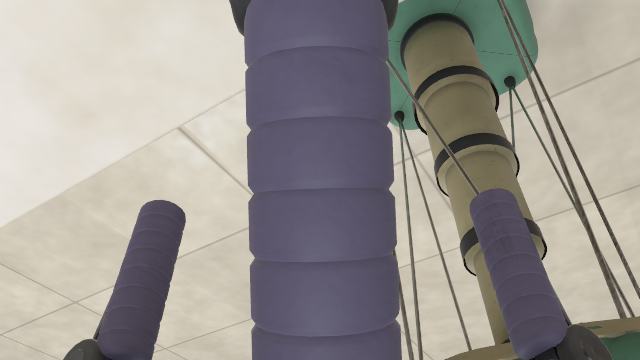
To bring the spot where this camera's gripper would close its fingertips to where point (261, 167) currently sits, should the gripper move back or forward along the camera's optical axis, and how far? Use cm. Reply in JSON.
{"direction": "back", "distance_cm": 8.9}

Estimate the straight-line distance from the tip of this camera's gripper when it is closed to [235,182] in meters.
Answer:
1.72

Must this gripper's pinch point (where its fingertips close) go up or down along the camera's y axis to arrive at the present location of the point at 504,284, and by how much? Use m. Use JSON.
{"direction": "down", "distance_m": 0.039}

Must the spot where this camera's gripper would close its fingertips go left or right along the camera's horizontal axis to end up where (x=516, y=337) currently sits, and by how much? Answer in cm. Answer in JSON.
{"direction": "right", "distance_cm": 4.6}

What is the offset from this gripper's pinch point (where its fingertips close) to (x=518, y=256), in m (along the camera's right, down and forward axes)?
(0.051, 0.032, -0.003)

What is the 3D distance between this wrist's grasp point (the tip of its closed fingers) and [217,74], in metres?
0.30

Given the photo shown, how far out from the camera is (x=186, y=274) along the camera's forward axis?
88.91 inches

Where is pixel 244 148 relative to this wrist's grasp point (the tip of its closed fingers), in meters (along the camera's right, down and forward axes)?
(-0.260, -0.096, 1.575)

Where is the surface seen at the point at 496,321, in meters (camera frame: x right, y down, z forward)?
(0.243, 0.195, 0.684)

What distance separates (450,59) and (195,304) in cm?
188.7

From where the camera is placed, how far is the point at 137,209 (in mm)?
1929

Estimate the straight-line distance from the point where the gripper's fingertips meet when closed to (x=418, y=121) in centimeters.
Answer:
99.1

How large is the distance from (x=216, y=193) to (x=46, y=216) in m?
0.70

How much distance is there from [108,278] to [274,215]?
247.1cm

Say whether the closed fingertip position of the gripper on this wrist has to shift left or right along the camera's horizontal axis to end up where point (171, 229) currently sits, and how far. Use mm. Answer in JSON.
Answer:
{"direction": "left", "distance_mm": 44}

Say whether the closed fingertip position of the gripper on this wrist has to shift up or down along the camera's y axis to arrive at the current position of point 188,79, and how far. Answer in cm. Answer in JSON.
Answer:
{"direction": "up", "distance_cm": 7.0}

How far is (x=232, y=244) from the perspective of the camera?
6.890 ft

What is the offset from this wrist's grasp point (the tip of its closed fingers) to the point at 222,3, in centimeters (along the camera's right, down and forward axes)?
(-7.2, -11.6, 23.0)

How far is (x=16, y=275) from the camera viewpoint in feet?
7.36

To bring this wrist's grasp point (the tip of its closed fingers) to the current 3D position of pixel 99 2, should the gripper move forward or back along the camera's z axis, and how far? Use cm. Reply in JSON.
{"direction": "forward", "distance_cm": 22.8}
